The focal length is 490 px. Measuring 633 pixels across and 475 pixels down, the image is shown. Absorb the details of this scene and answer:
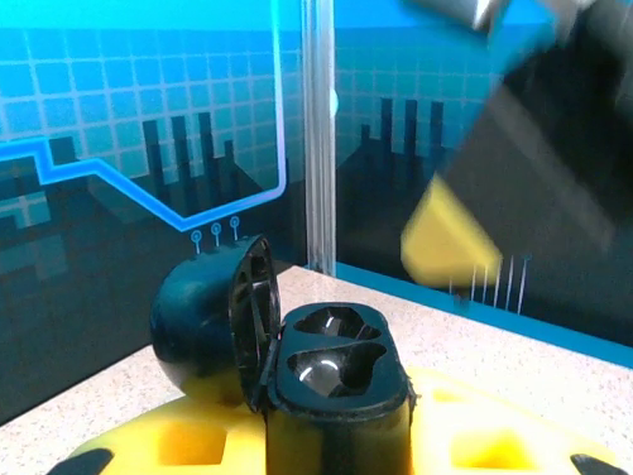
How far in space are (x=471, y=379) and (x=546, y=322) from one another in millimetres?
204

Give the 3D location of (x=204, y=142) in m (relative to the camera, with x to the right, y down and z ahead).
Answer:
(-0.156, -0.133, 0.684)

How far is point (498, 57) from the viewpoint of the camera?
64.3cm

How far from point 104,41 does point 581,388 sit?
676 mm

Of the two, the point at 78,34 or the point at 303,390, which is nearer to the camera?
the point at 303,390

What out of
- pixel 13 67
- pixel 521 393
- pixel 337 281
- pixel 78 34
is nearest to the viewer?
pixel 13 67

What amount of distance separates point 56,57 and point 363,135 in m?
0.462

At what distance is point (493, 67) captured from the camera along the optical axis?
2.137 feet

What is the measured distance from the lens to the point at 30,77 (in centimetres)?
49.7

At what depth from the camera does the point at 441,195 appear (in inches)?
6.26

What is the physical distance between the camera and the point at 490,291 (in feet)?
2.486

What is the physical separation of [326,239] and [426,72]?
349 mm

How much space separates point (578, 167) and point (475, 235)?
0.037 meters

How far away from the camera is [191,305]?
0.069 metres

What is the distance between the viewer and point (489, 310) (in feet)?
2.469

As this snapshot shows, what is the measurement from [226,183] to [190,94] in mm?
142

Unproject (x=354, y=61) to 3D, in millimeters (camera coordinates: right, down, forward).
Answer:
(61, -283, 776)

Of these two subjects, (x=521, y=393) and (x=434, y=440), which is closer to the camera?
(x=434, y=440)

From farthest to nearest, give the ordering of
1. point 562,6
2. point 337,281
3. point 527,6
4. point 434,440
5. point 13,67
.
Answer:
point 337,281 → point 527,6 → point 13,67 → point 562,6 → point 434,440

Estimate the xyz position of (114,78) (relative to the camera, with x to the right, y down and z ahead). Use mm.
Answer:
(-232, -183, 564)

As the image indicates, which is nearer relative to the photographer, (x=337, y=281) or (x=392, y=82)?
(x=392, y=82)

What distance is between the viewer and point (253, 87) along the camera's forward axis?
0.731 m

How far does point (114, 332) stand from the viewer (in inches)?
24.98
